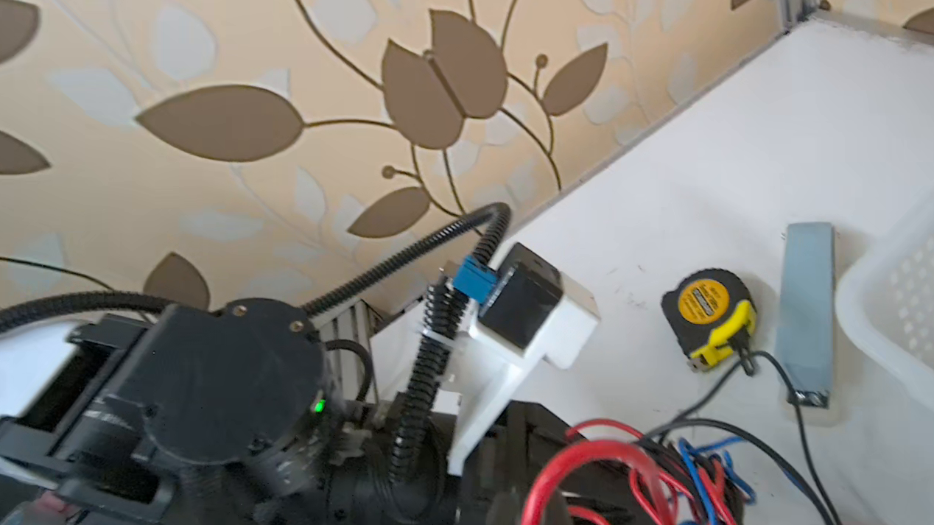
**Question:** Does the tape measure have to shift right or left so it's in the horizontal middle of the photo?
**Answer:** left

**Question:** From what you can see, is the tape measure too wide to fit between fingers opened to 3 centimeters? (Y/N)
**Answer:** Y

